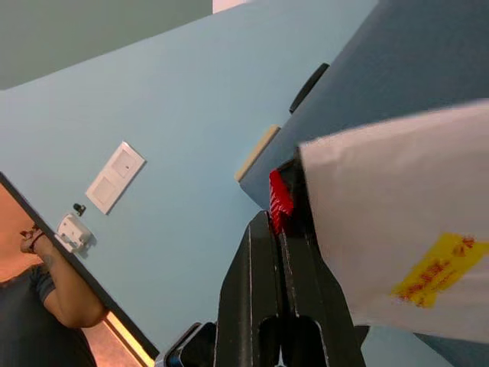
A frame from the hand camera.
How far off is the white wall plate from whoever took this picture? Reply in plain English.

Estimated at 77.8 centimeters.

Longest visible extent of the white wall plate? Reply in plain English.

I make the white wall plate about 17.3 centimeters.

Measure the width of the white wall plate from the image. Reply in plain English.

About 8.2 centimeters, judging by the image.

